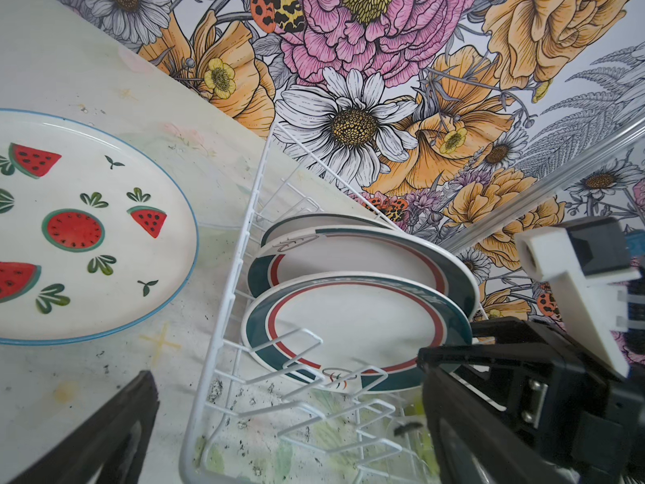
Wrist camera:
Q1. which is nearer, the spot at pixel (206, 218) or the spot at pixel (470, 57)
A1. It looks like the spot at pixel (206, 218) is nearer.

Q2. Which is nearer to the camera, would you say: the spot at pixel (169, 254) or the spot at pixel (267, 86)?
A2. That would be the spot at pixel (169, 254).

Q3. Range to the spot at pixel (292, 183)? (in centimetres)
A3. Looks like 53.9cm.

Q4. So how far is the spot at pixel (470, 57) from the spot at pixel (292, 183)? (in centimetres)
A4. Just about 41.5cm.

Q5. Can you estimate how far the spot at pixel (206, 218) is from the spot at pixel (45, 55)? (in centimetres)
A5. It comes to 25.9cm.

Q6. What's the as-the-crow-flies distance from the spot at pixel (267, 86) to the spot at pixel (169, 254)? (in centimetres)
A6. Around 39.3cm.

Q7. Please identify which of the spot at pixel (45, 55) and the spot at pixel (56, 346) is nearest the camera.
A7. The spot at pixel (56, 346), I think.

